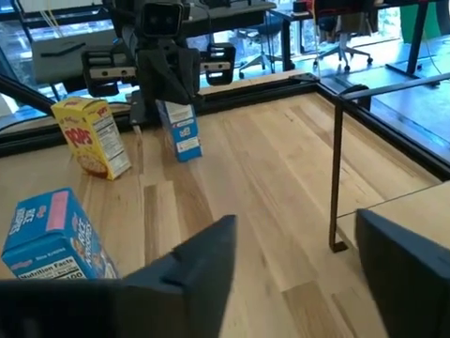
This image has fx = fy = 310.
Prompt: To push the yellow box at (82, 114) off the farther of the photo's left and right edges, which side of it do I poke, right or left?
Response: left

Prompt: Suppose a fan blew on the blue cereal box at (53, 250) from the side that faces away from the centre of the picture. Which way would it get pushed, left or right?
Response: right

